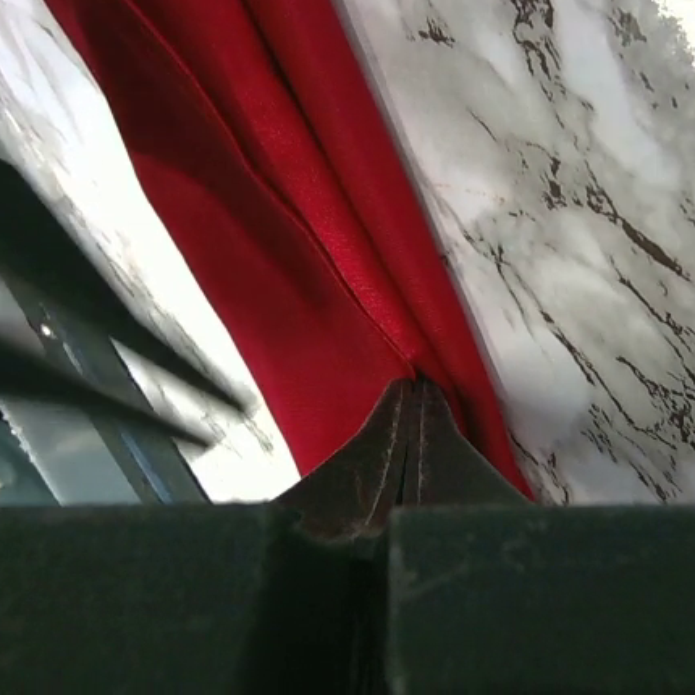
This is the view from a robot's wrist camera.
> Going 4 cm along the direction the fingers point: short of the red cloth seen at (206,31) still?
yep
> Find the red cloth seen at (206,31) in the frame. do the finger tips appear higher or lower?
lower
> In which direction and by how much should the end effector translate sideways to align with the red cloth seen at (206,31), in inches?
left 1.8 in
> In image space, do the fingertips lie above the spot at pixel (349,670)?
yep
